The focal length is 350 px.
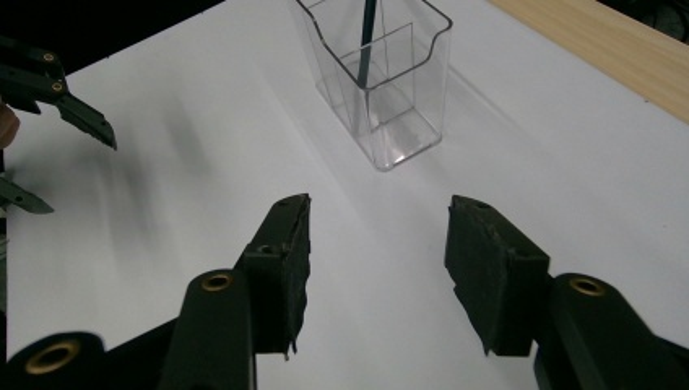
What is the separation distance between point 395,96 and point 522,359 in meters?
0.169

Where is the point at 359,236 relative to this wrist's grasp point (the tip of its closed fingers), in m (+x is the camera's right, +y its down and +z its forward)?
(0.003, 0.023, 0.142)

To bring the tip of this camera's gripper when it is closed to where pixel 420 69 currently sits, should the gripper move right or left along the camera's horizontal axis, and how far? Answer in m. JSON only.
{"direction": "right", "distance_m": 0.036}

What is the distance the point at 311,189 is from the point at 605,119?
231mm

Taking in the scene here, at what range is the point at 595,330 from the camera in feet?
0.183

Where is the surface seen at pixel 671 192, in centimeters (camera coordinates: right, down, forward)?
(21.4, -0.2, 22.9)

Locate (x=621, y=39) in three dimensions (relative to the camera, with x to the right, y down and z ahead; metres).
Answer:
(0.271, -0.151, 0.342)

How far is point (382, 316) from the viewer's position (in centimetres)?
22.3

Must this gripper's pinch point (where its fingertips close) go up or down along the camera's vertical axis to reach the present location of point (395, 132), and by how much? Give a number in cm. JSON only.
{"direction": "up", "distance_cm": 5.0}

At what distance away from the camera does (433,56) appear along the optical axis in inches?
8.07

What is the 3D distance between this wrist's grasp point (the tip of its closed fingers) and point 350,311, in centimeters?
13.5

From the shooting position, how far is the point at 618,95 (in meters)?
0.276

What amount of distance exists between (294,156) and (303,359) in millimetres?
160

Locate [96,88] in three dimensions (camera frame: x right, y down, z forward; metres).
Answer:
(-0.284, -0.122, 0.402)

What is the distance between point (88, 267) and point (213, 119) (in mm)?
167

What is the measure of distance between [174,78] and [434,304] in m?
0.356

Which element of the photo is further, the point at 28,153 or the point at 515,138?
the point at 28,153

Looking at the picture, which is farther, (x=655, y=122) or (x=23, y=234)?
(x=23, y=234)

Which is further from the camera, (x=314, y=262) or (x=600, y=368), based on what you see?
(x=314, y=262)

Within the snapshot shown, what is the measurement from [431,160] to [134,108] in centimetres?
31.7

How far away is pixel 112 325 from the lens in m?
0.257

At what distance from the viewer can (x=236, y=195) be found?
295mm

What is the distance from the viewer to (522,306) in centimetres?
7.1

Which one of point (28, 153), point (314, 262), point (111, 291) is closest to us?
point (314, 262)

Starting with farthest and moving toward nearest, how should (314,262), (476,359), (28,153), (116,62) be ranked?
1. (116,62)
2. (28,153)
3. (314,262)
4. (476,359)

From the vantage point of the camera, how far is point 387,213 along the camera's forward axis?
0.259m

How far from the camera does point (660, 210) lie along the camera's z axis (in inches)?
8.84
